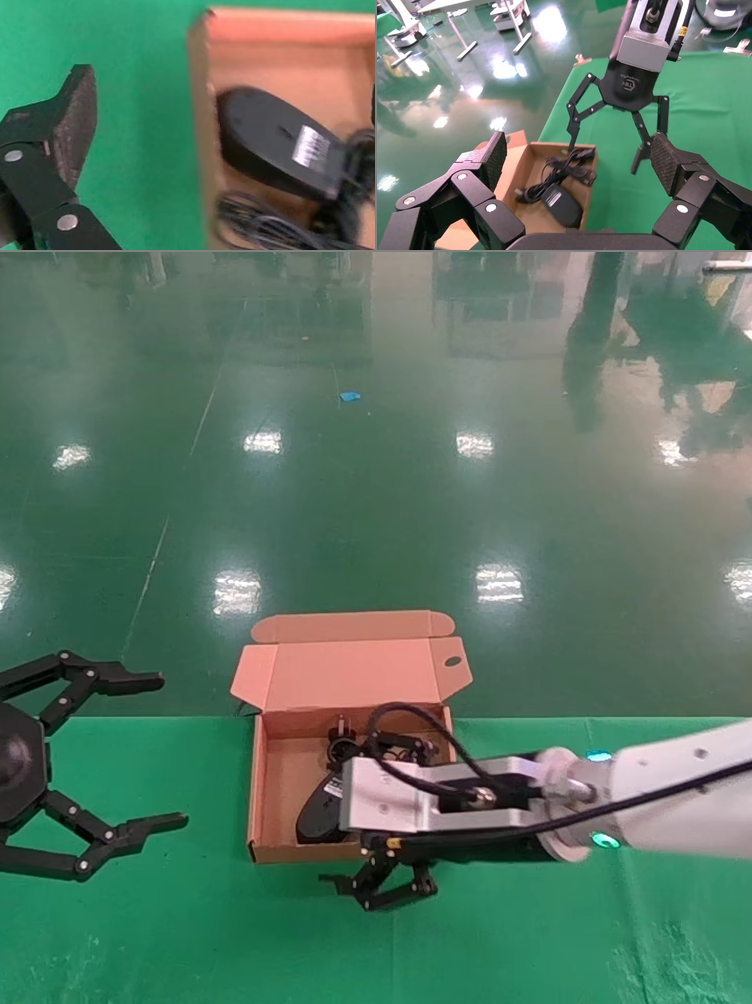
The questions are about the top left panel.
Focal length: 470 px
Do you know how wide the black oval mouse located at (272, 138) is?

57 mm

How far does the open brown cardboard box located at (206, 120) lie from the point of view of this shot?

323 mm

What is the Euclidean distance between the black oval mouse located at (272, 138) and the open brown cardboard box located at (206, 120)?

47 mm

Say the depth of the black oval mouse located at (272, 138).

323 mm

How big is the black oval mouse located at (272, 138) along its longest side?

99 mm

